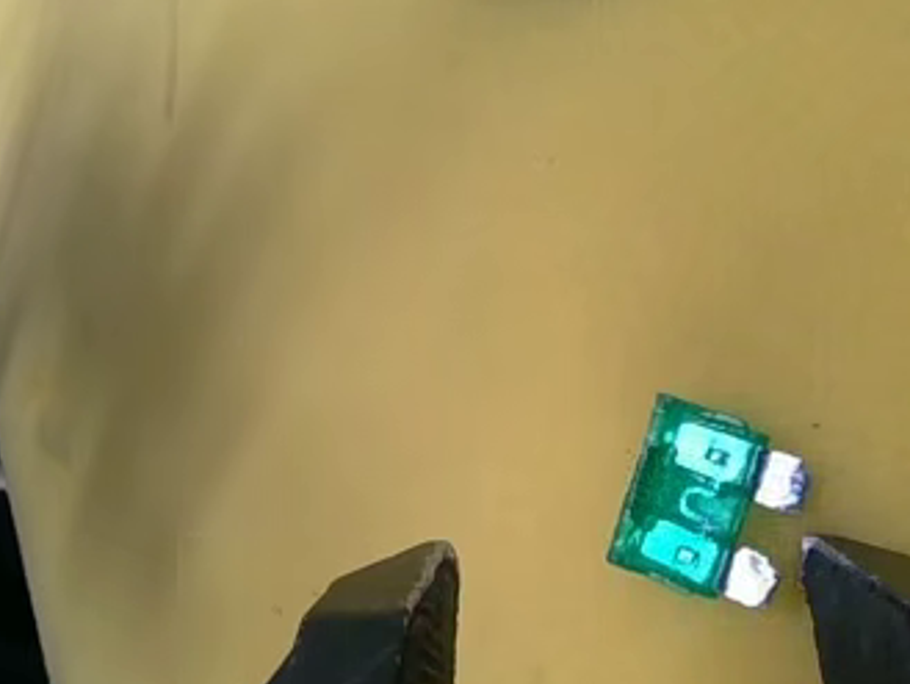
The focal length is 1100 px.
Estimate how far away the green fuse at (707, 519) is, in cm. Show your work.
Physical size ≈ 1.8 cm
Endpoints: (686, 588), (739, 422)
Size in the image = sqrt((739 - 686)^2 + (588 - 422)^2) = 174 px
Distance = focal length * physical size / size in the image = 1100 * 1.8 / 174 = 11.4 cm
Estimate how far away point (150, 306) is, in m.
0.24
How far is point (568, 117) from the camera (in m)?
0.14
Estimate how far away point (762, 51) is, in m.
0.12
